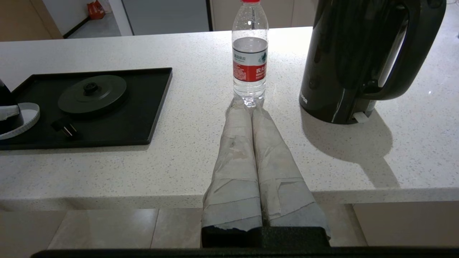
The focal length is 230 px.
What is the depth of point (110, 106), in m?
0.454
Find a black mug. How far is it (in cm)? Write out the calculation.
Pixel: (373, 37)
Opposite edges: (309, 46), (420, 67)
Size in the image = sqrt((420 - 309)^2 + (67 - 46)^2) = 113 px
True size ≈ 15.2 cm
Depth = focal length * true size / size in the image = 230 * 15.2 / 113 = 30.9 cm
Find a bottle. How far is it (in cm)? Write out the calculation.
Pixel: (251, 22)
Opposite edges: (232, 52), (267, 53)
Size in the image = sqrt((267 - 232)^2 + (53 - 52)^2) = 35 px
True size ≈ 5.8 cm
Depth = focal length * true size / size in the image = 230 * 5.8 / 35 = 38.1 cm
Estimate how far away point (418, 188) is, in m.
0.320
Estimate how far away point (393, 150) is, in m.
0.365
